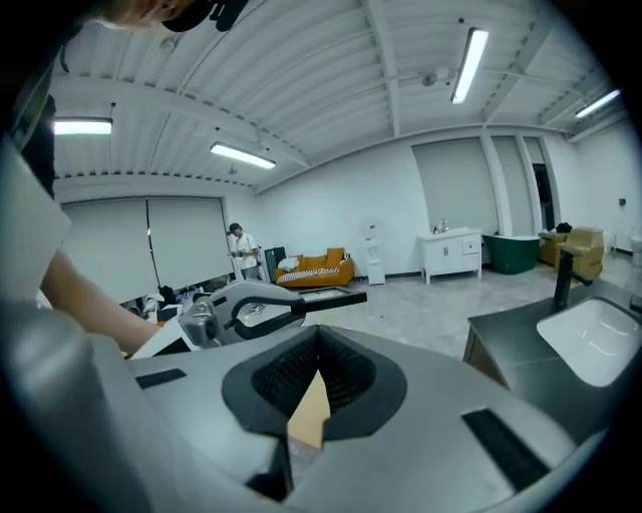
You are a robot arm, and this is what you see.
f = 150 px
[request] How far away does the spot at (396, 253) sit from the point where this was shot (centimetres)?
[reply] 286.9
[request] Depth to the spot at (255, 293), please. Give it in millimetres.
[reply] 179
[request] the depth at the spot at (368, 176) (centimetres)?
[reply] 283.3
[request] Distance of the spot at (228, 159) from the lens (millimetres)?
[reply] 2387
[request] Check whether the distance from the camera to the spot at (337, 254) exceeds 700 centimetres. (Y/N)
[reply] N
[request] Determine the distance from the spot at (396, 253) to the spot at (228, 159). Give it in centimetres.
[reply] 381.5
